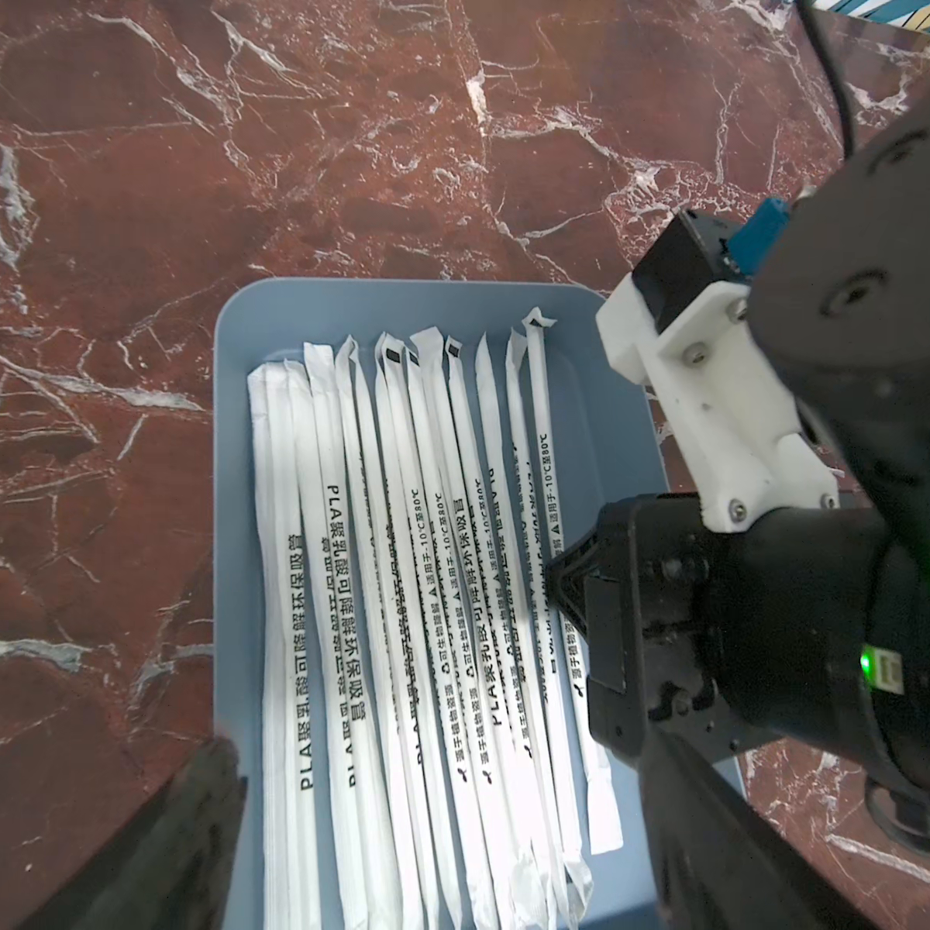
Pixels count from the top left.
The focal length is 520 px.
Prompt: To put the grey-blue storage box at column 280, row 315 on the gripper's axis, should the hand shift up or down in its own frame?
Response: up

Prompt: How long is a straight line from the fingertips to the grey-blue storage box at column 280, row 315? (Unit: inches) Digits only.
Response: 7.4

